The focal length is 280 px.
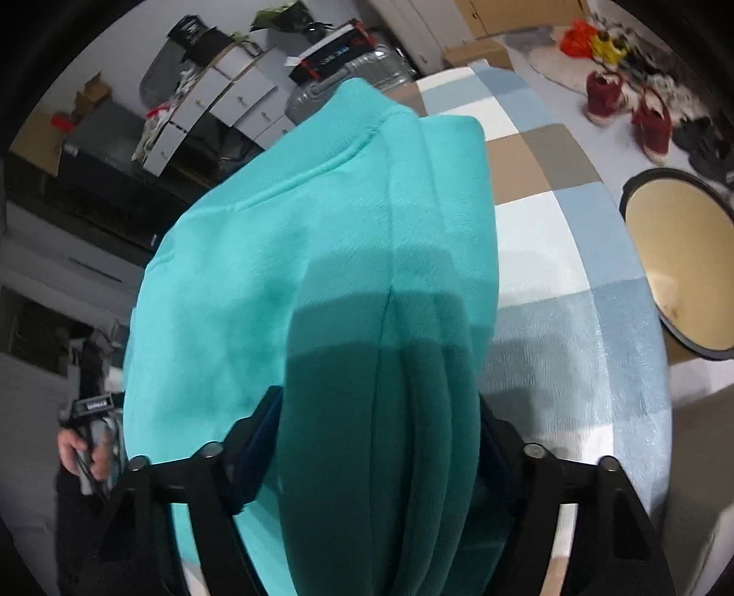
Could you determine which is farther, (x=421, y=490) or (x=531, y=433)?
(x=531, y=433)

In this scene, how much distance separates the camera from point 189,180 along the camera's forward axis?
1.362 metres

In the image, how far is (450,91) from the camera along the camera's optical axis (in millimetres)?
202

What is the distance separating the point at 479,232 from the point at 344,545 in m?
0.131

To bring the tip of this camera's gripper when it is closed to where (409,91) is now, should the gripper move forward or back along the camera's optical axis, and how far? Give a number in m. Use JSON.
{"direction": "forward", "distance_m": 0.107}

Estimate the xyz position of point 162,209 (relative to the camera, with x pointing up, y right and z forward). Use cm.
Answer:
(71.1, -139.1, 136.4)

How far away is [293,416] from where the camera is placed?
8.3 centimetres

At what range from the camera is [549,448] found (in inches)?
3.65

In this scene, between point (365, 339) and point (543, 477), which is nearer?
point (543, 477)

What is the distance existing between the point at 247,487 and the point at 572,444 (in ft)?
0.399

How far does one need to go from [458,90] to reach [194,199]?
1.813 m

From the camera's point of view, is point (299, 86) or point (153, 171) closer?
point (299, 86)

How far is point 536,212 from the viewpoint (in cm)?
12.7

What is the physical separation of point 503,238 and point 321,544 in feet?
0.506

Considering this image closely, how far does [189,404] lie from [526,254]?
21.0 centimetres

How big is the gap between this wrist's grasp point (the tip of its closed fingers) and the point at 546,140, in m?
0.192

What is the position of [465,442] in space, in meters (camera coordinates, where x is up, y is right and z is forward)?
(-0.039, 0.028, 0.079)

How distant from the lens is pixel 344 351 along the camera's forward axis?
3.42 inches

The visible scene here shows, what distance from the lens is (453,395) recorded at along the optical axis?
0.272ft

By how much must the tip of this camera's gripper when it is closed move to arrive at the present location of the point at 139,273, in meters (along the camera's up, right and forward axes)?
(0.464, -2.264, 1.868)

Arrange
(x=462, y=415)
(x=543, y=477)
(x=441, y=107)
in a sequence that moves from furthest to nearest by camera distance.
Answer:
(x=441, y=107)
(x=462, y=415)
(x=543, y=477)

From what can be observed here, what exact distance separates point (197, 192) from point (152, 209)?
35.0 cm

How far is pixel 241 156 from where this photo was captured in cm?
124.3

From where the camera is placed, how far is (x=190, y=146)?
1.280 metres

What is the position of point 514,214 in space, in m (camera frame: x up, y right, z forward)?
(0.057, 0.076, 0.134)

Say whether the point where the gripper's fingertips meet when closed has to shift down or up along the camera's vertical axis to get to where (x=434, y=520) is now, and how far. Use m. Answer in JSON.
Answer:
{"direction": "down", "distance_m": 0.025}

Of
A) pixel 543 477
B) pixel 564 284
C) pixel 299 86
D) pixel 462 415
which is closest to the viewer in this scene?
pixel 543 477
